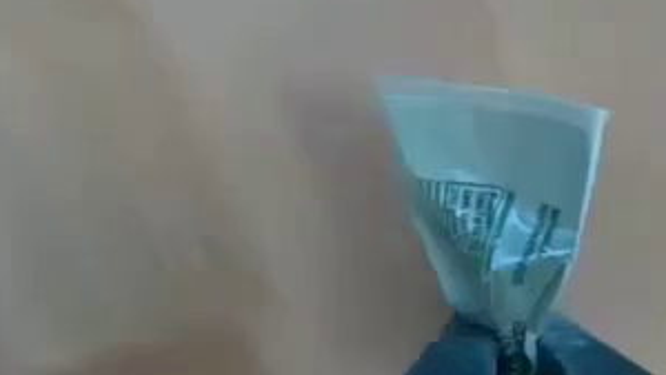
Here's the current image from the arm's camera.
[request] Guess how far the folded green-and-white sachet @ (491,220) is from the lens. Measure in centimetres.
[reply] 9.6 cm
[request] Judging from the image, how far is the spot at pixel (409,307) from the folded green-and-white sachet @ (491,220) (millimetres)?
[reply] 24 mm
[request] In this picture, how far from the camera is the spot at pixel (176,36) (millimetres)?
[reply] 111 mm
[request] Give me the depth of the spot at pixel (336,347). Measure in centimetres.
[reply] 11.7 cm
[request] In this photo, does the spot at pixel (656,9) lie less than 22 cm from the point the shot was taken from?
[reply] yes
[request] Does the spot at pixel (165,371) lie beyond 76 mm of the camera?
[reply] yes
